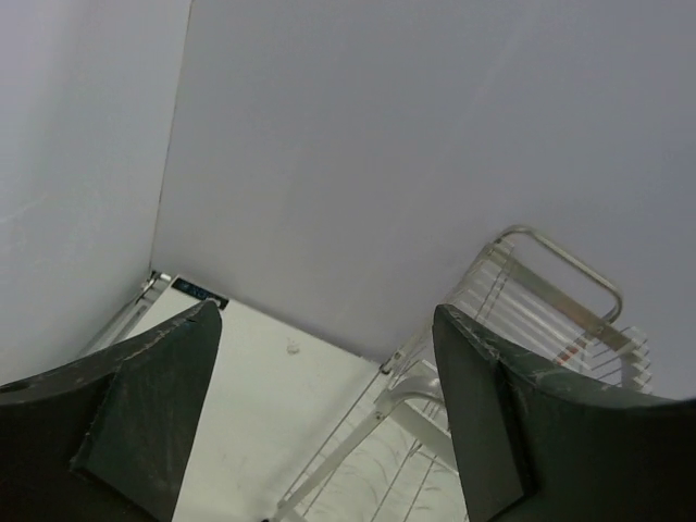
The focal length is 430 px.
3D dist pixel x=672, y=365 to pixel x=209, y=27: 35.7 inches
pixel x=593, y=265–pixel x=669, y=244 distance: 3.9 inches
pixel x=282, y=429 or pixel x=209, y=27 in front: Pixel x=209, y=27
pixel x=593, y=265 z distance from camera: 25.5 inches
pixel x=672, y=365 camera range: 28.9 inches
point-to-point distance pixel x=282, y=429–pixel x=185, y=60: 22.4 inches
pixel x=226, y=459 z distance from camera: 24.6 inches
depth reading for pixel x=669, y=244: 23.6 inches
